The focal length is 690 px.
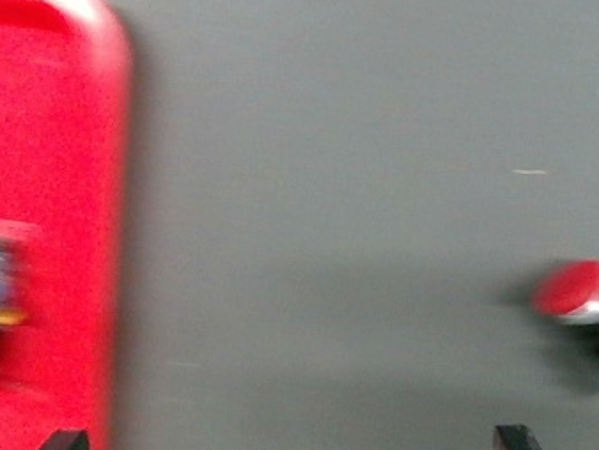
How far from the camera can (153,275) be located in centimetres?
36.4

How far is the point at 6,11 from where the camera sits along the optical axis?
33.3cm

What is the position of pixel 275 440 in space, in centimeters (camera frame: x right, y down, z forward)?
(-1.3, 11.8, 38.1)

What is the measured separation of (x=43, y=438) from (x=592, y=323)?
301 millimetres

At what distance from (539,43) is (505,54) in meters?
0.018

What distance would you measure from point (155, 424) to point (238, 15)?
8.70 inches

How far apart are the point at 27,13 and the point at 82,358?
0.177 metres

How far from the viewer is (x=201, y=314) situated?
1.208ft

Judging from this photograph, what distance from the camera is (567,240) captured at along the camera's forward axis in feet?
1.179

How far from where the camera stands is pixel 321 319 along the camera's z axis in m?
0.368

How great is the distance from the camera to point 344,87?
347mm

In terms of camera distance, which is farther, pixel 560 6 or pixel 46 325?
pixel 46 325

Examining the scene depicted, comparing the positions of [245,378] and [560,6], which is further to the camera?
[245,378]

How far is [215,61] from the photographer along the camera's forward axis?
345 mm

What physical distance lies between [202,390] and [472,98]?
211 millimetres

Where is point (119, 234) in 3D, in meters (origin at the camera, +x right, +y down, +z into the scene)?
(-0.092, 0.005, 0.361)

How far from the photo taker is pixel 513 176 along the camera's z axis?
13.93 inches

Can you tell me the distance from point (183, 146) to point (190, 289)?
0.075 metres

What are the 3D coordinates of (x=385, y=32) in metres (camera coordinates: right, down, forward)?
(0.043, -0.097, 0.342)

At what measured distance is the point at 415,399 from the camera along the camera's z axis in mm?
376

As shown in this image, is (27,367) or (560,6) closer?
(560,6)
